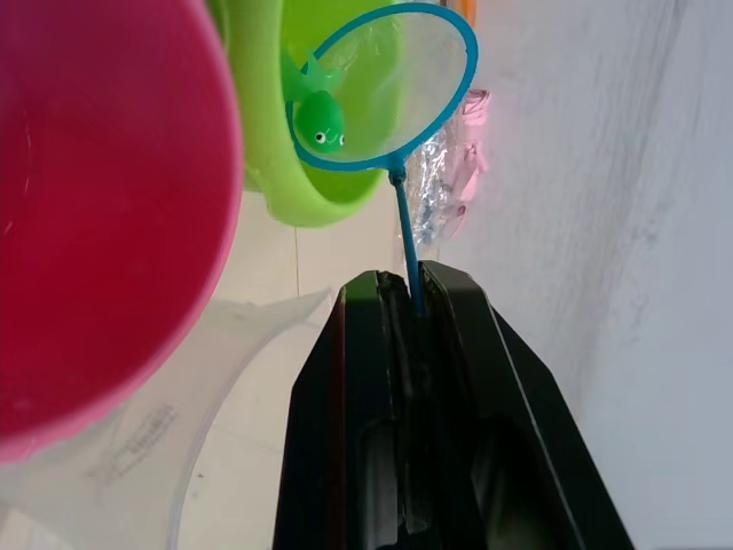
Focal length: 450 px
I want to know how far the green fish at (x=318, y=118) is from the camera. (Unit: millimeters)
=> I'd estimate 173 mm.
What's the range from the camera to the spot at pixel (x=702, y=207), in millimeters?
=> About 583 mm from the camera.
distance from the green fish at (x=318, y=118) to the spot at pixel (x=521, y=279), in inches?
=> My estimate is 24.0 in.
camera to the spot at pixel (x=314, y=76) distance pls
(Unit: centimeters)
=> It's about 17.7 cm away.
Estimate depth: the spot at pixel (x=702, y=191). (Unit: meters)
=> 0.578 m from the camera.
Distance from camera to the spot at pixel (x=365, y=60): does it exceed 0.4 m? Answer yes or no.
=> No
